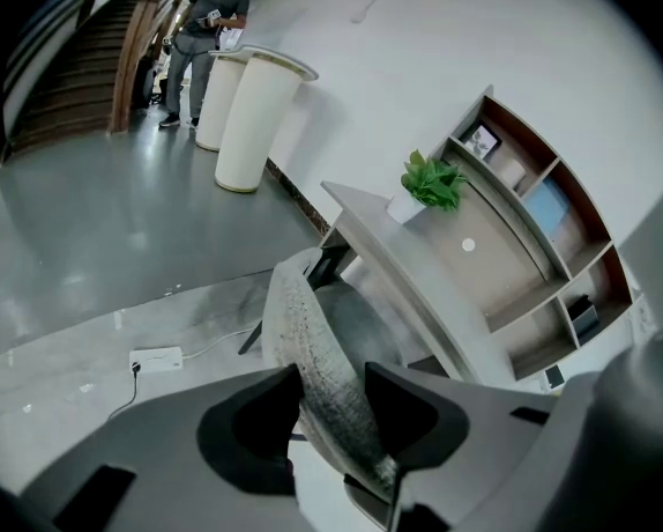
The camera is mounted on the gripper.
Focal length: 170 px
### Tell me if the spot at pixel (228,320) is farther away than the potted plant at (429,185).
Yes.

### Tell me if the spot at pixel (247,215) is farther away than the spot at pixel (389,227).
Yes.

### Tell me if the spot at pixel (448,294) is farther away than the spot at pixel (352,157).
No.

